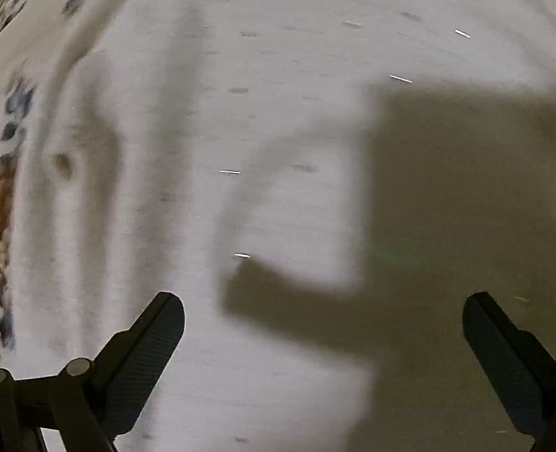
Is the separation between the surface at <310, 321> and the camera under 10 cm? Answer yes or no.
no

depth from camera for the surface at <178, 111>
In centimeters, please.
15.3

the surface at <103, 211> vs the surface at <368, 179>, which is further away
surface at <103, 211>

